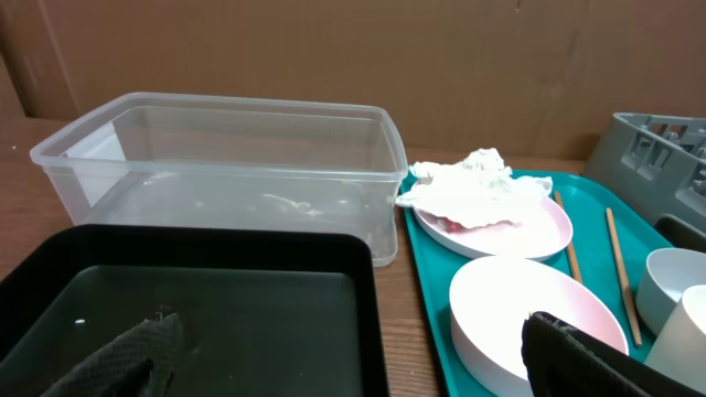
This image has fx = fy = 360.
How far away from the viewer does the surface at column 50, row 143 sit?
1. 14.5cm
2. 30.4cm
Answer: 2
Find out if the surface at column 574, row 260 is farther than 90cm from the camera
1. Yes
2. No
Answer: 2
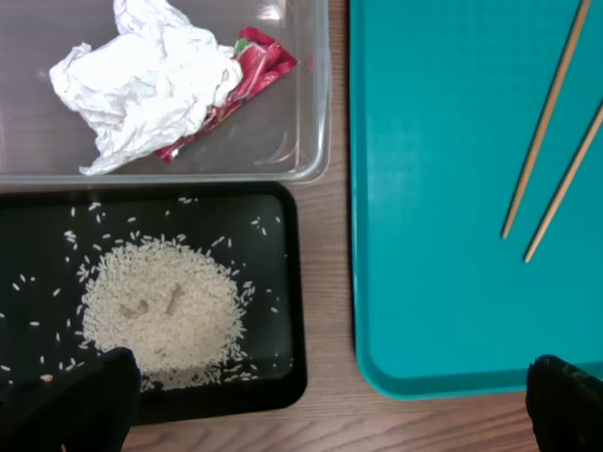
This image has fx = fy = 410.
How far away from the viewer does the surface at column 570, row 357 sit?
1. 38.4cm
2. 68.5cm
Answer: 1
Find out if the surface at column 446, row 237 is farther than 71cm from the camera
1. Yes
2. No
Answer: 2
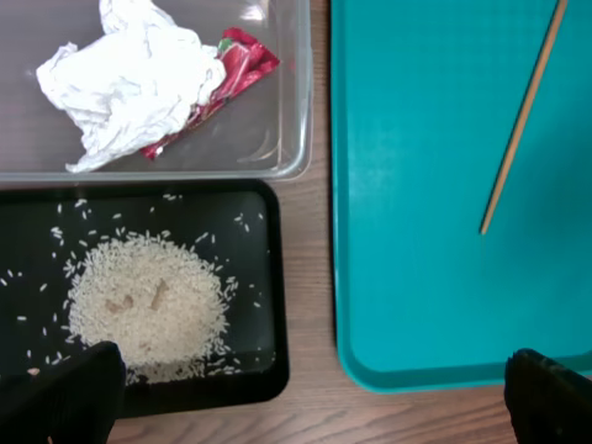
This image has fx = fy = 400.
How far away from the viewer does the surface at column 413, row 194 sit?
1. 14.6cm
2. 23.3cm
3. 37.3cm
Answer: 3
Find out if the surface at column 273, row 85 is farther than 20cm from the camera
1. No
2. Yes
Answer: 2
